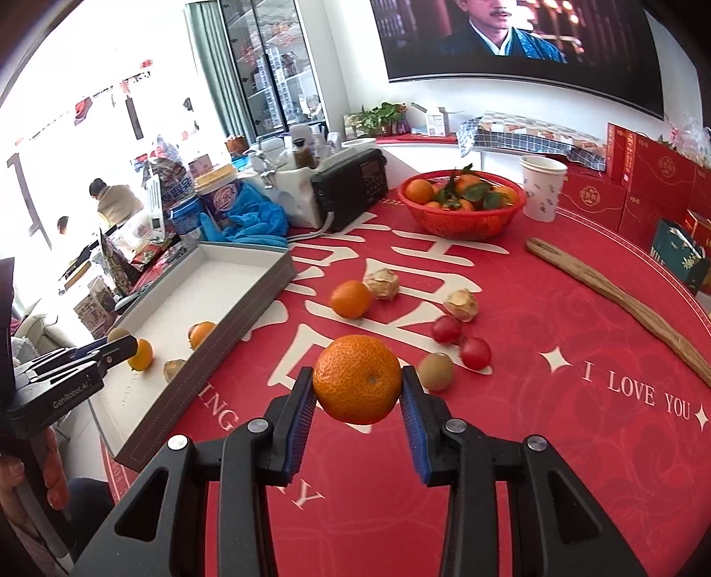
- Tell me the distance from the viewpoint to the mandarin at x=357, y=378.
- Around 9.9 cm
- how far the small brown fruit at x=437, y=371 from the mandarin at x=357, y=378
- Around 8.9 cm
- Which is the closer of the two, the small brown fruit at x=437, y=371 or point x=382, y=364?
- Point x=382, y=364
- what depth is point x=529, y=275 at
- Around 24.4 cm
